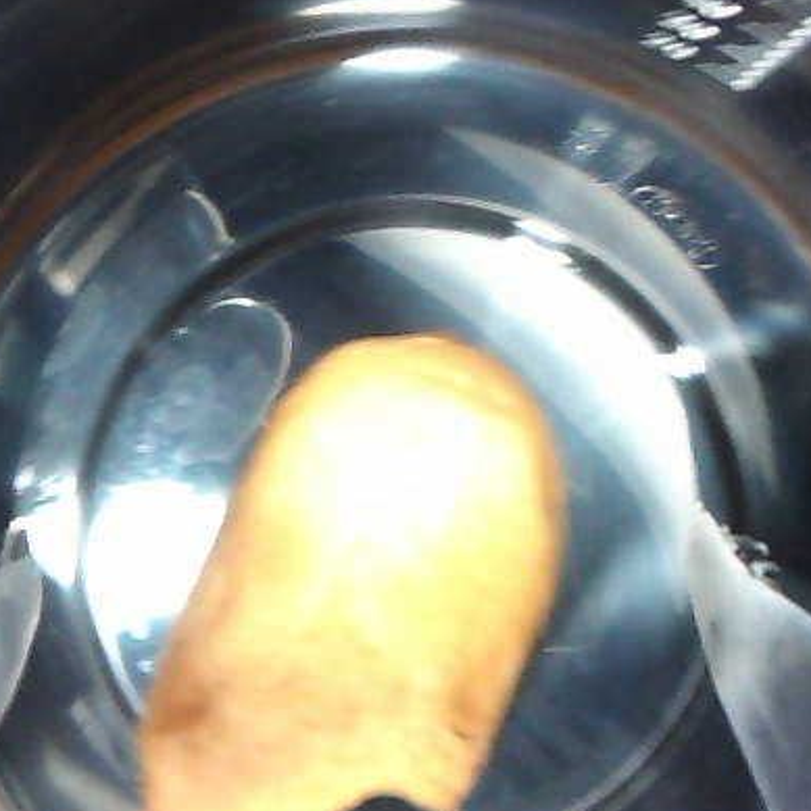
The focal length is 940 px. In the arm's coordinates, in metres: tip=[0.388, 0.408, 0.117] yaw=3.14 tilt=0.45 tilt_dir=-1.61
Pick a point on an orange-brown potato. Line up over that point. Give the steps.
Orange-brown potato: at (355, 584)
Spot straight below the gripper: (370, 554)
Gap right in the picture ≈ -0.002 m
Gap up in the picture ≈ -0.004 m
Picture right, in the arm's axes = (cos(yaw), sin(yaw)) = (cos(3.14), sin(3.14)) = (-1.000, 0.002)
Picture up, in the arm's axes = (-sin(yaw), cos(yaw)) = (-0.002, -1.000)
Move = gap right × picture right + gap up × picture up = -0.002 × (-1.000, 0.002) + (-0.004) × (-0.002, -1.000) = (0.002, 0.004) m
New position = tip + move = (0.388, 0.408) + (0.002, 0.004) = (0.390, 0.412) m
Length of the move = √(0.002² + 0.004²) = 0.004 m
Already lined up (within 0.02 m)? 0.004 < 0.02, so yes
